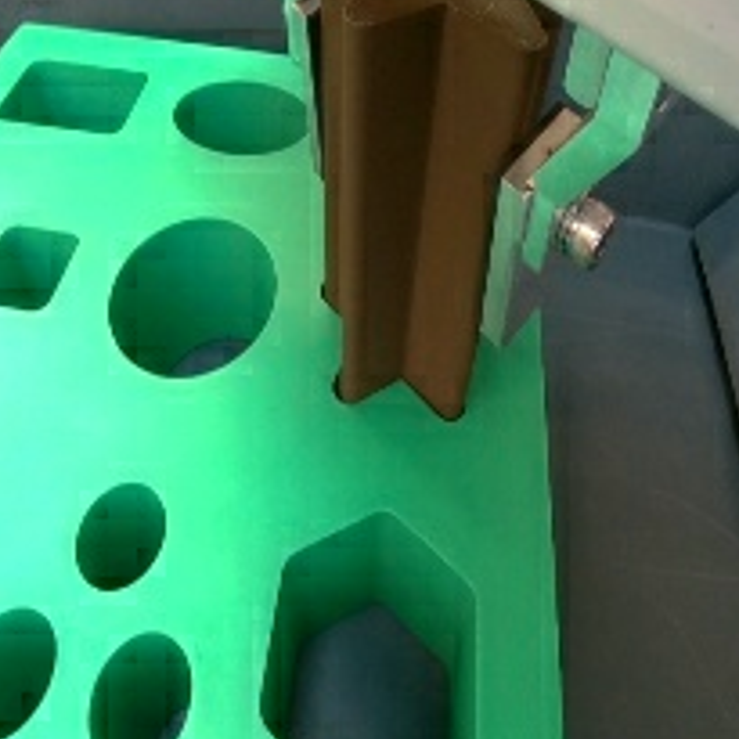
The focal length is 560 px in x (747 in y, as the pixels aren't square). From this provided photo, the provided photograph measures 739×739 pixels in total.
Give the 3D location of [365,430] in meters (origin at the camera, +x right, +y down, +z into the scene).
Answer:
(-0.001, 0.013, 0.164)

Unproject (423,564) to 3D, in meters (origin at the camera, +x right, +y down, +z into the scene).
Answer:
(0.015, 0.040, 0.154)

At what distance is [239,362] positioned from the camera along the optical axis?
17.4 centimetres

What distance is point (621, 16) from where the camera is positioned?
0.068m

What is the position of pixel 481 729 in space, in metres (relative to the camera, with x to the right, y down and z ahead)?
(0.025, 0.061, 0.128)

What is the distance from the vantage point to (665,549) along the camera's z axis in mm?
202

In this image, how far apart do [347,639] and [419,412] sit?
59 millimetres

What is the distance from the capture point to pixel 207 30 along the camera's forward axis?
271 mm

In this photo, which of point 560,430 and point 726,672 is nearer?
point 726,672

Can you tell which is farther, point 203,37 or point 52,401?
point 203,37

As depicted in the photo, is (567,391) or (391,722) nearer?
(391,722)

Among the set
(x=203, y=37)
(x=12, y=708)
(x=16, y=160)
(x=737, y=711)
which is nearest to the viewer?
(x=12, y=708)

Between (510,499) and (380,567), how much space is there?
0.041m

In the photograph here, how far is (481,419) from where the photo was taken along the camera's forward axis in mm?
167

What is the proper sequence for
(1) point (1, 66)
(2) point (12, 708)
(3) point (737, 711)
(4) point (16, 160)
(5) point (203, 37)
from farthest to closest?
(5) point (203, 37) > (1) point (1, 66) > (4) point (16, 160) > (3) point (737, 711) > (2) point (12, 708)

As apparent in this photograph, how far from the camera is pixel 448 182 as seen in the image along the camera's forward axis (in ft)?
0.417

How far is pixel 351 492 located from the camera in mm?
155

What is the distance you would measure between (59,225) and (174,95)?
0.068 meters

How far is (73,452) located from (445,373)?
105mm

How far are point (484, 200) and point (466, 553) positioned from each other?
69 mm

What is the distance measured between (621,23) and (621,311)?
205 millimetres

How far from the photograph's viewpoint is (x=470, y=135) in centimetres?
11.8

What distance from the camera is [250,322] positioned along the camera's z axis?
22.8cm
